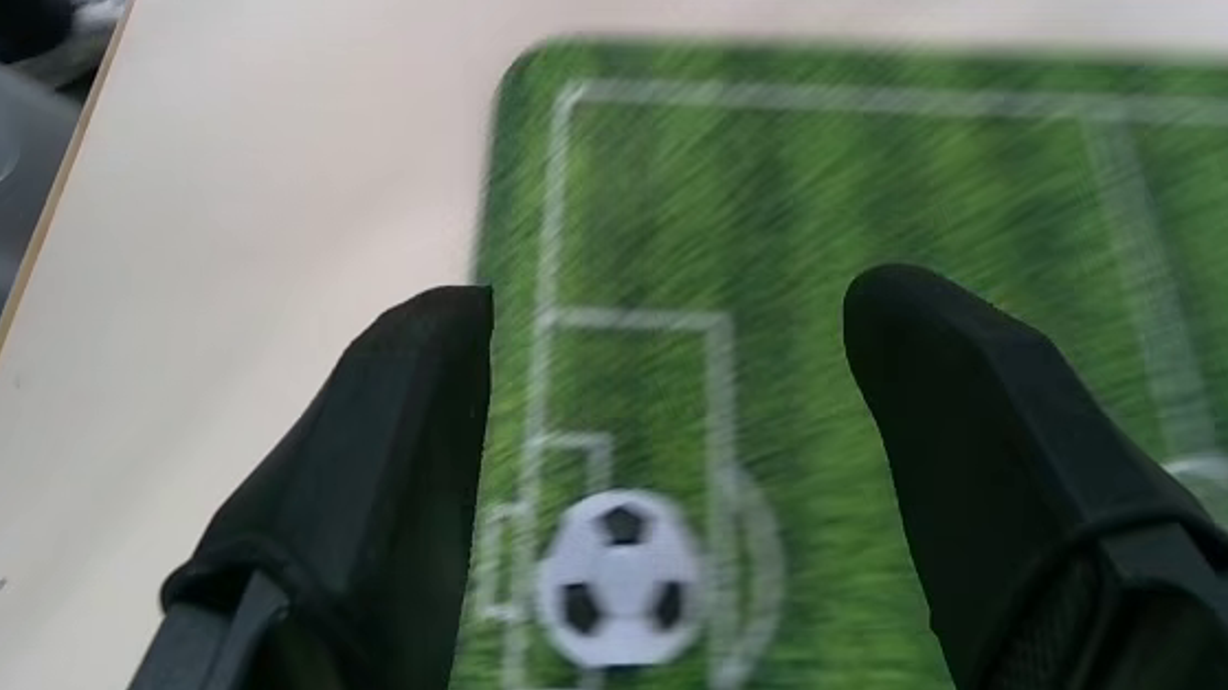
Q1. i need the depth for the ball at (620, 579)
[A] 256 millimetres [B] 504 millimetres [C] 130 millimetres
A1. C

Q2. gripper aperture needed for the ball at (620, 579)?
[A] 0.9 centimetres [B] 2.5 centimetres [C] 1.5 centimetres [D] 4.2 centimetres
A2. B

